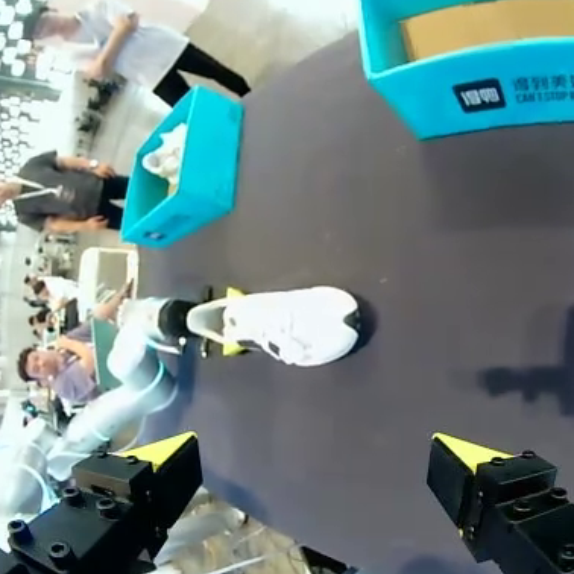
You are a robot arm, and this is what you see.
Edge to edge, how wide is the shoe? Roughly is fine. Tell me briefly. 9 cm
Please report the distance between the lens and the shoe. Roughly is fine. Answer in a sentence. I'd estimate 40 cm.
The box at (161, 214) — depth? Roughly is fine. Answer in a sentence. It's roughly 62 cm from the lens.
